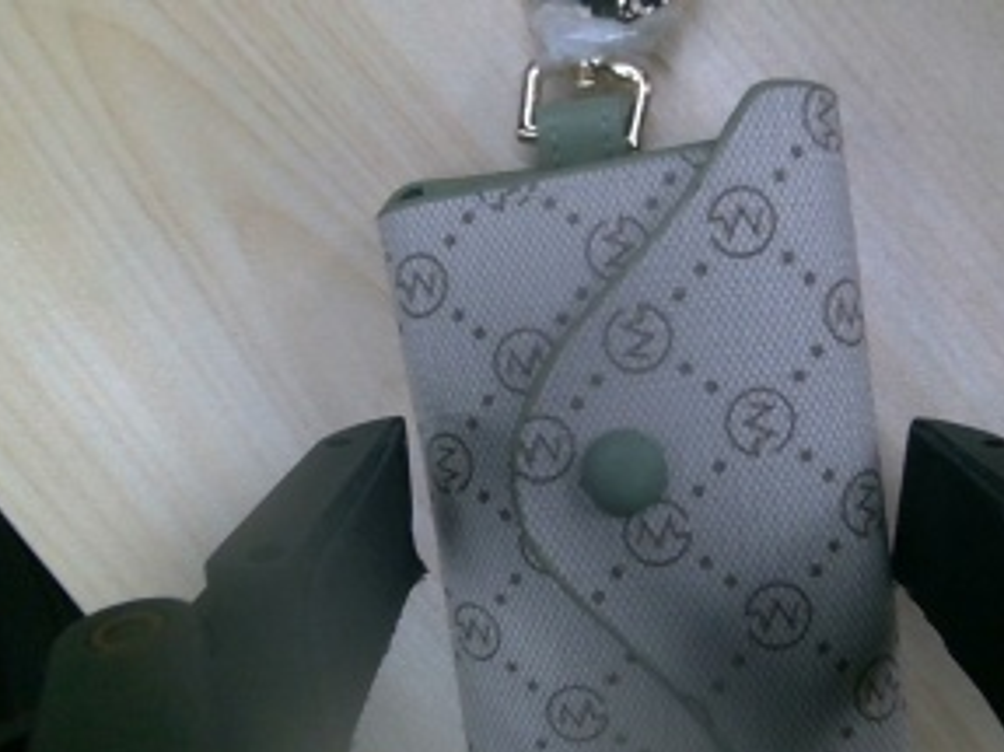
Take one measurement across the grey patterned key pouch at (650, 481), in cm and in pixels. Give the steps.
Real size ≈ 5.9 cm
Edges: (434, 509), (875, 454)
Apparent size = sqrt((875 - 434)^2 + (509 - 454)^2) = 444 px
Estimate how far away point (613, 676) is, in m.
0.10
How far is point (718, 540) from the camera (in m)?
0.10
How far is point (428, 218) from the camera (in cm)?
10.2
